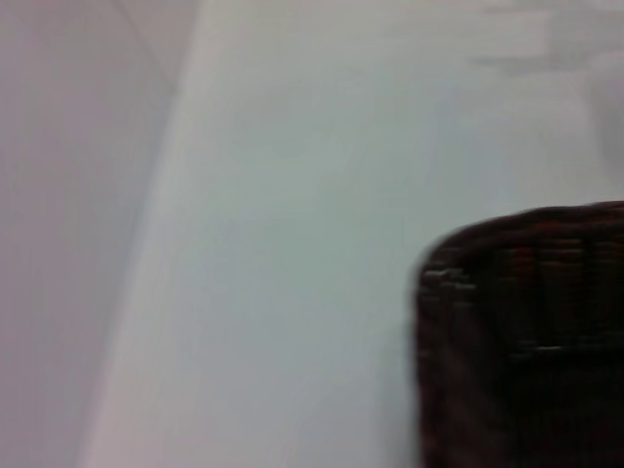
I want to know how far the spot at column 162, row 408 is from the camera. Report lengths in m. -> 0.439 m
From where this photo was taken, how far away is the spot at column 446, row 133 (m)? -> 0.507 m
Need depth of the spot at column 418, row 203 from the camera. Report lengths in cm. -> 47.7 cm
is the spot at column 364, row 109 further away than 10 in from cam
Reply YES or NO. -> YES
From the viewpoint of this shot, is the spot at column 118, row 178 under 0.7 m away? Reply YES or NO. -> YES
